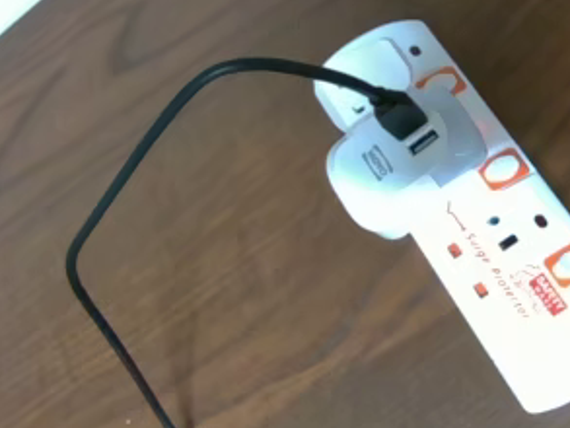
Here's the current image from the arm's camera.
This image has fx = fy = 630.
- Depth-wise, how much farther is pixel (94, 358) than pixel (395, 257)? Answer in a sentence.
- It's 0.070 m farther away.
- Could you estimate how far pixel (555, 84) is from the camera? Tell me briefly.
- Around 0.304 m.
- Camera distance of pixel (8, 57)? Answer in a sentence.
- That's 0.482 m.
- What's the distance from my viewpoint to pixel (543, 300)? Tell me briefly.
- Roughly 0.259 m.
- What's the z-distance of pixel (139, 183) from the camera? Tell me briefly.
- 0.404 m or so.
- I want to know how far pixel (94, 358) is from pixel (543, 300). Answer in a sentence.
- It's about 0.264 m.
